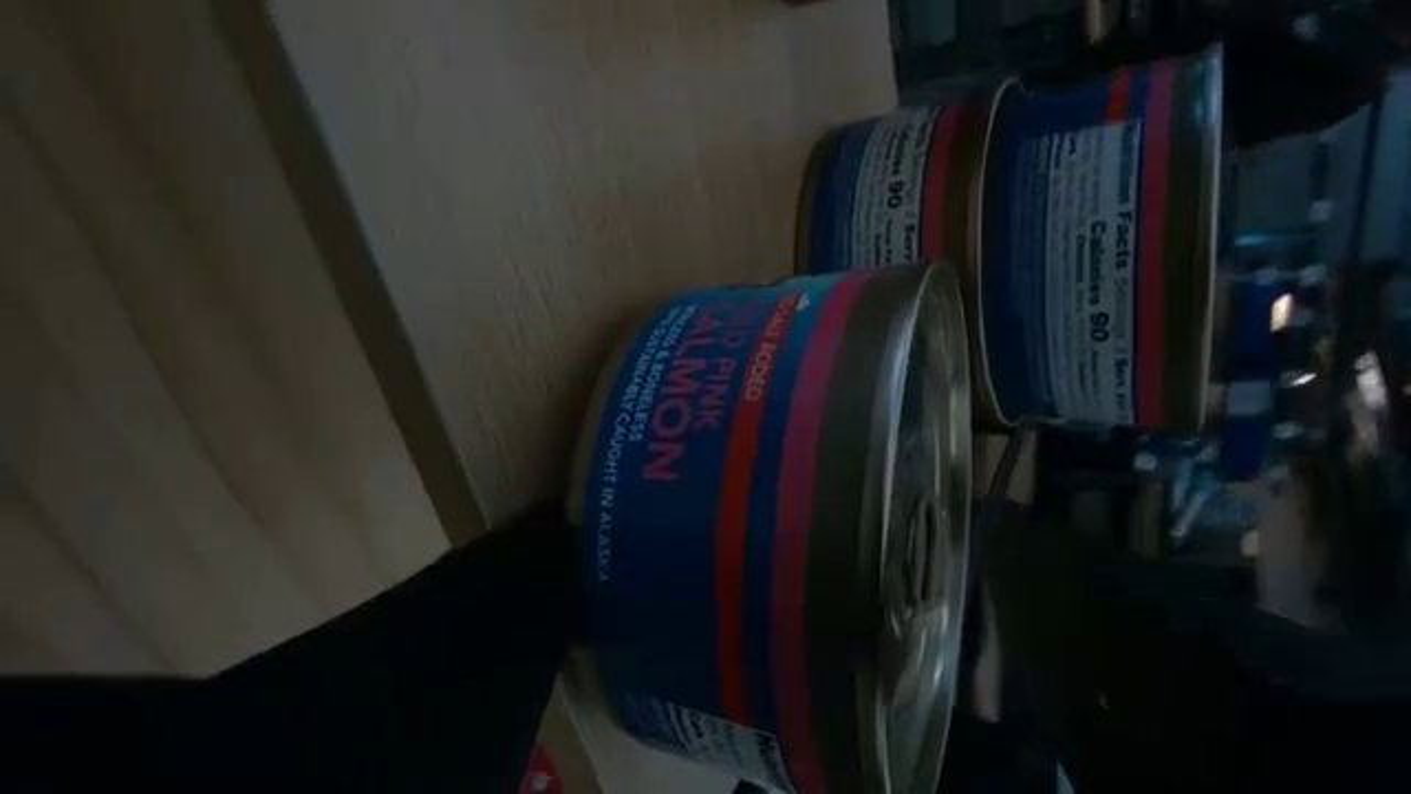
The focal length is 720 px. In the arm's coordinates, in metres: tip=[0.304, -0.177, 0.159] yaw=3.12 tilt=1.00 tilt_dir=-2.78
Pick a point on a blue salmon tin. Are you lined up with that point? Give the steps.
Blue salmon tin: at (770, 519)
Where the gripper would land if lowered vertically: (262, 449)
Error right in the image ≈ -0.022 m (measured in the arm's xy plane; from this camera angle, the point appears right of the landing spot)
Error up in the image ≈ 0.006 m (measured in the arm's xy plane; from this camera angle, the point appears below the landing spot)
Image right, in the arm's axes = (cos(yaw), sin(yaw)) = (cos(3.12), sin(3.12)) = (-1.000, 0.022)
Image up, in the arm's axes = (-sin(yaw), cos(yaw)) = (-0.022, -1.000)
Move = error right * image right + error up * image up = -0.022 * (-1.000, 0.022) + 0.006 * (-0.022, -1.000) = (0.022, -0.006) m
Goal = tip + move = (0.304, -0.177) + (0.022, -0.006) = (0.326, -0.183) m
Distance to move = sqrt(0.022^2 + (-0.006)^2) = 0.023 m
Lined up (within 0.02 m)? 0.023 >= 0.02, so no
